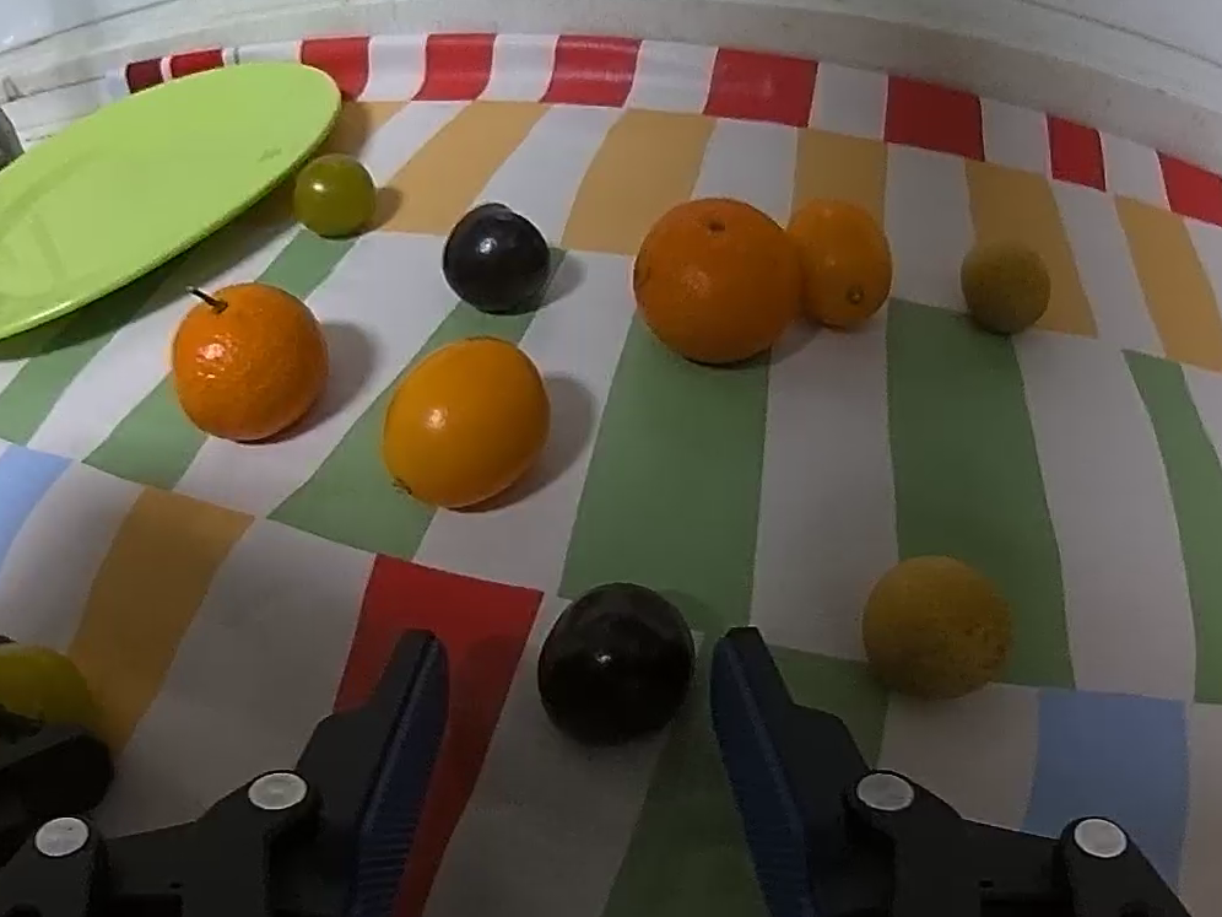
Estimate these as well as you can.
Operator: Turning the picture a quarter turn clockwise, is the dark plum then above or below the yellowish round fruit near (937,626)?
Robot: above
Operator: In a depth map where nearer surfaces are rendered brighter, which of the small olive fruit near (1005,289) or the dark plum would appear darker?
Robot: the small olive fruit
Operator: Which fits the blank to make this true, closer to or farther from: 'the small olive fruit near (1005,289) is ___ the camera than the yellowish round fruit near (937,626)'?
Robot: farther from
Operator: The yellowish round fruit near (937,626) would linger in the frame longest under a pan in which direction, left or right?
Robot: right
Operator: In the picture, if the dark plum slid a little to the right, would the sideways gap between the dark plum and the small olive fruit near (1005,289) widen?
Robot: no
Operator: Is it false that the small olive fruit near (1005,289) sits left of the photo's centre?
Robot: yes
